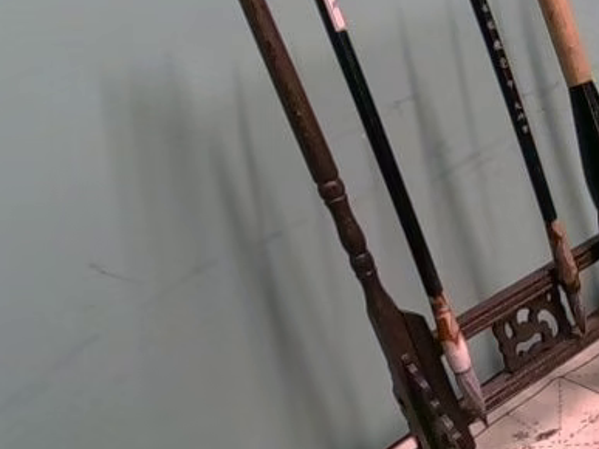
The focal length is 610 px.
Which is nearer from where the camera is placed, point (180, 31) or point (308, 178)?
point (180, 31)

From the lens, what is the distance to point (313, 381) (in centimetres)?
40.3

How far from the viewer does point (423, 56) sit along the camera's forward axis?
393 mm

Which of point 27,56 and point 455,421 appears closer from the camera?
point 455,421

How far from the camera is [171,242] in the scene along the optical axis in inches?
14.56

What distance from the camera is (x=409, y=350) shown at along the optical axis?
0.900 feet

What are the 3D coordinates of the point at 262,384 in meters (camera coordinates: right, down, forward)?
(-0.023, 0.103, 0.395)

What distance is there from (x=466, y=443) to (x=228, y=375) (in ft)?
0.54

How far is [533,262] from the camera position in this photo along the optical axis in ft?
1.42

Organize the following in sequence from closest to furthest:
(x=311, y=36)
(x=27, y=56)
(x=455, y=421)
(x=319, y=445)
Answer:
(x=455, y=421) → (x=27, y=56) → (x=311, y=36) → (x=319, y=445)

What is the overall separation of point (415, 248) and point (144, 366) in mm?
185

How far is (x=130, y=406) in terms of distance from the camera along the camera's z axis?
375 millimetres

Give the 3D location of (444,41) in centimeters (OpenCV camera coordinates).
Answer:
(9.6, -12.1, 39.6)

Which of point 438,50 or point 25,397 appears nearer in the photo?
point 25,397

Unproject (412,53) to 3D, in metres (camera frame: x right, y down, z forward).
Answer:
(0.073, -0.111, 0.390)

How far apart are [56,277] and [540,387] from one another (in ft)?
0.95

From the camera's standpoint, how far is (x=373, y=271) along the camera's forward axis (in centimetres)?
27.9

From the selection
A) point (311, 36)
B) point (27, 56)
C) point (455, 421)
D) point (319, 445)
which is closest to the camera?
point (455, 421)

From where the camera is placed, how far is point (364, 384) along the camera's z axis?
0.41 metres

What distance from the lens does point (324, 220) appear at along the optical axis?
1.288 feet

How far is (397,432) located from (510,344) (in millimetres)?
142

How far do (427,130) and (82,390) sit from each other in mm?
269

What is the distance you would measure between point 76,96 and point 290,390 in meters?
0.22
